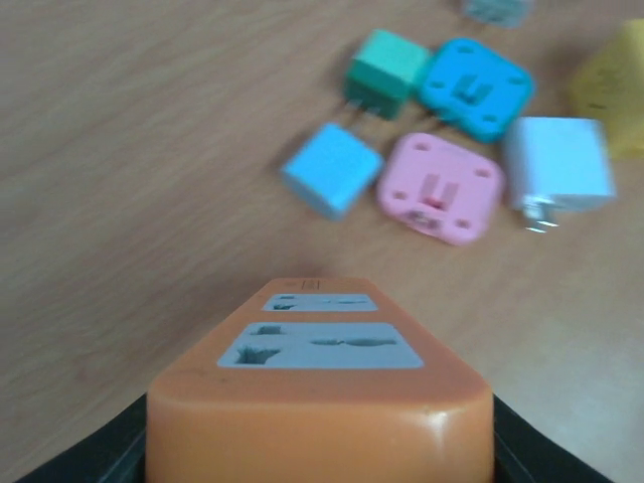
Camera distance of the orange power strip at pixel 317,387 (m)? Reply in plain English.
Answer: The z-distance from the camera to the orange power strip at pixel 317,387 is 0.053 m.
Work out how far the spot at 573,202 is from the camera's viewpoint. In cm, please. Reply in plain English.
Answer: The camera is separated from the spot at 573,202 by 23.2 cm.
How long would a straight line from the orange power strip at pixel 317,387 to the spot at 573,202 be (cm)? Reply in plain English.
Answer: The distance separating the orange power strip at pixel 317,387 and the spot at 573,202 is roughly 23.8 cm.
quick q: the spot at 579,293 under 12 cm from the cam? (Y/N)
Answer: N
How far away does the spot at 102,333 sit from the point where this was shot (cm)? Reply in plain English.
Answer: The spot at 102,333 has a depth from the camera of 22.0 cm.
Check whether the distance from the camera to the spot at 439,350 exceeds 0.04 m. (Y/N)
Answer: Y
